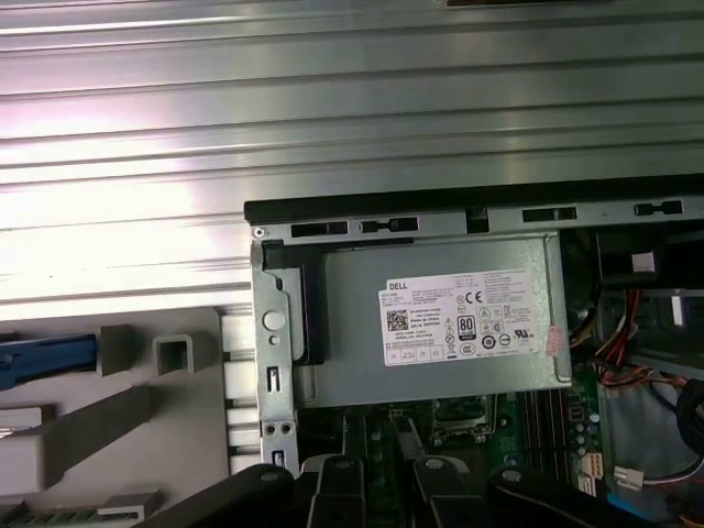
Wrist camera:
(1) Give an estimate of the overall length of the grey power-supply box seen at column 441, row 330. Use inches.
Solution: About 4.7 in.
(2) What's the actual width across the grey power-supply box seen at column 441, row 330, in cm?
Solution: About 7.7 cm.
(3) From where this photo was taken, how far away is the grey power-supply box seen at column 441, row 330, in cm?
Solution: About 21.6 cm.
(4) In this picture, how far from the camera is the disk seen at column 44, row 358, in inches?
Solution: About 10.7 in.
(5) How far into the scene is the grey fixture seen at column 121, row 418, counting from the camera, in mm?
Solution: About 317 mm.
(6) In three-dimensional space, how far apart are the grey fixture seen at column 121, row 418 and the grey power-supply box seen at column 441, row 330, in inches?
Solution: About 9.8 in.
